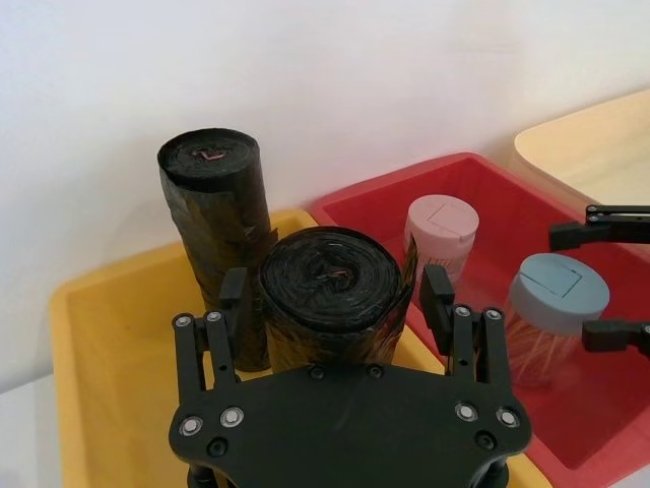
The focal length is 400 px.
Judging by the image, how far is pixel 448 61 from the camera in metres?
0.318

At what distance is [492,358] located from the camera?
138 millimetres

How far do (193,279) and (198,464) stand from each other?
0.204m

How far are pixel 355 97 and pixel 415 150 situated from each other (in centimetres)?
9.5

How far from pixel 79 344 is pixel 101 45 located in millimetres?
167

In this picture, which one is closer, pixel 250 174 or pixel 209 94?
pixel 250 174

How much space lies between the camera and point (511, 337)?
26.1 cm

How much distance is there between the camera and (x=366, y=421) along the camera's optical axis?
0.365ft

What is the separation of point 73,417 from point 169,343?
0.376 feet

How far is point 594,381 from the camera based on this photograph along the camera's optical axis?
28.3 centimetres

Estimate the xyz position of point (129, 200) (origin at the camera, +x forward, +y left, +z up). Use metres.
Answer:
(0.248, 0.121, 0.028)

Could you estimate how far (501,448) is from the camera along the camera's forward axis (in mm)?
101

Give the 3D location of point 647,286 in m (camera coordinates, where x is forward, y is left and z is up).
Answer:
(0.271, -0.222, -0.028)

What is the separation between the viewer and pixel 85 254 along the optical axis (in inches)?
10.07

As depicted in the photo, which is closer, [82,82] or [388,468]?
[388,468]

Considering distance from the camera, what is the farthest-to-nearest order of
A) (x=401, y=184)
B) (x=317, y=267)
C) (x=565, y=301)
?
(x=401, y=184), (x=565, y=301), (x=317, y=267)

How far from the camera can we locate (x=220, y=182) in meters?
0.175

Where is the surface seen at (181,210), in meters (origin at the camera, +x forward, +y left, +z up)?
(0.184, 0.066, 0.016)

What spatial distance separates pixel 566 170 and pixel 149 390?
504 millimetres

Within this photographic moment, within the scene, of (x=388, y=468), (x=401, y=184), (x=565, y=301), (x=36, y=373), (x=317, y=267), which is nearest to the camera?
(x=388, y=468)

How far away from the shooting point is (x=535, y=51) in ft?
1.214

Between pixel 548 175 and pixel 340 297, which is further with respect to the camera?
pixel 548 175

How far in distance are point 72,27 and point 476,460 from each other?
23.3 cm
